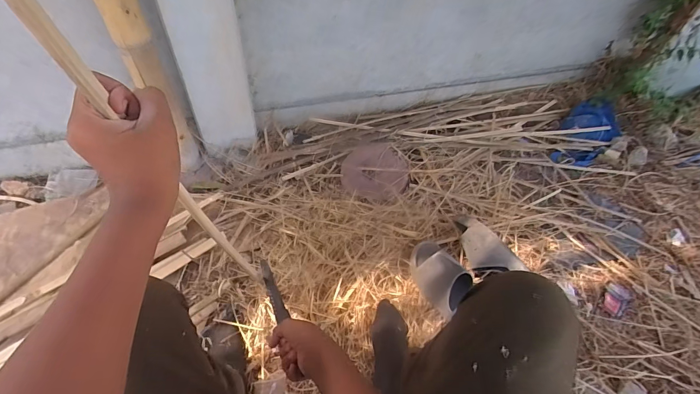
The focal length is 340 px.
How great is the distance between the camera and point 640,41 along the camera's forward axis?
1.265 meters

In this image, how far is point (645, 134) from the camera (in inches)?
50.99

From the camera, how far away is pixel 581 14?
3.866 ft

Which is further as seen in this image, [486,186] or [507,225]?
[486,186]

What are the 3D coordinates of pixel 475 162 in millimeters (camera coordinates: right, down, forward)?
(431, -120, 1174)

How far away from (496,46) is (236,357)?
4.218 feet

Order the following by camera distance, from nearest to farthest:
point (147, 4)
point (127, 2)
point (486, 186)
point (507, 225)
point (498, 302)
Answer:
point (498, 302) < point (127, 2) < point (147, 4) < point (507, 225) < point (486, 186)

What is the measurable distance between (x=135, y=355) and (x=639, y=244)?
4.095 ft

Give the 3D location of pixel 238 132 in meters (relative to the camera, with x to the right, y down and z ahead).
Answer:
(-0.373, -0.215, 1.143)

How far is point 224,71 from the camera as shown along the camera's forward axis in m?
0.963

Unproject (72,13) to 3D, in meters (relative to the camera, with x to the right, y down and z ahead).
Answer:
(-0.660, -0.436, 0.816)

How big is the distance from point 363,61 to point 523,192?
68.6cm

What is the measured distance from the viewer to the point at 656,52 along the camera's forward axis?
1.249m

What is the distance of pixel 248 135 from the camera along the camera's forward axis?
1174 mm

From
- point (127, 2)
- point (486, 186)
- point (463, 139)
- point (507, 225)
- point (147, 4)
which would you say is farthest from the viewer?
point (463, 139)

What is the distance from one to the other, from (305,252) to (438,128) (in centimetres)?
67.1

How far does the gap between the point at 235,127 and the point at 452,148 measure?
0.737 m

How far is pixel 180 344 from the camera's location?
401 mm

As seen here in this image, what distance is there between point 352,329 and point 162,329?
1.692ft

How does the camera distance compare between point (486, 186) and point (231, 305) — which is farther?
point (486, 186)

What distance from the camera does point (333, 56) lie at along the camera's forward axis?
3.641 ft

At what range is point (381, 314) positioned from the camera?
0.810 m

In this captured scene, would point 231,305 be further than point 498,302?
Yes
